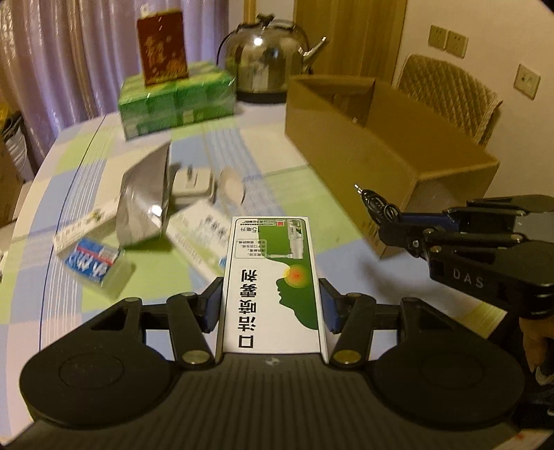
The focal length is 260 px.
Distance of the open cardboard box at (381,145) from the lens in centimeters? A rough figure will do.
25
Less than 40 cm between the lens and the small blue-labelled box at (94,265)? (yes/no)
yes
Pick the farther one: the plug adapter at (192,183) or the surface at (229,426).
plug adapter at (192,183)
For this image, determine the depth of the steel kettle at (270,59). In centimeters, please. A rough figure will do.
57
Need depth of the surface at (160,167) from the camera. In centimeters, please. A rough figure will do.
35
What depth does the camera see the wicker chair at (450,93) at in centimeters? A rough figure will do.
65
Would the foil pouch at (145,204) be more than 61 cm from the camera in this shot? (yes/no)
no
